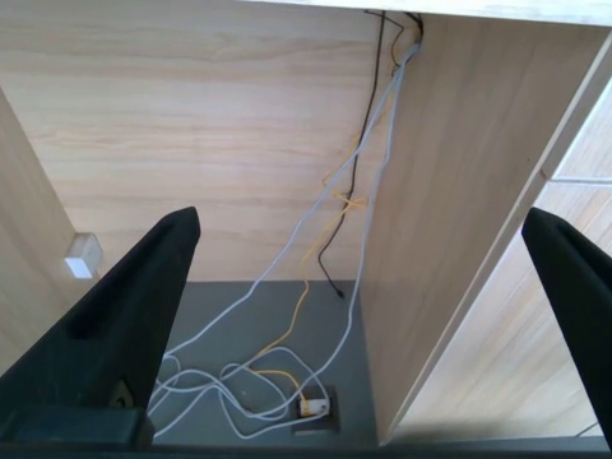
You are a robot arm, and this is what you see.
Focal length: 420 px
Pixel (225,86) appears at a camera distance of 84.2 cm.
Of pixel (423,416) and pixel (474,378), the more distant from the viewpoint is pixel (423,416).
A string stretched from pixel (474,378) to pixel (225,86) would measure 68.2 cm.
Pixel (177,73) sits 82.5 cm from the camera.
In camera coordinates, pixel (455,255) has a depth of 54.8 cm.
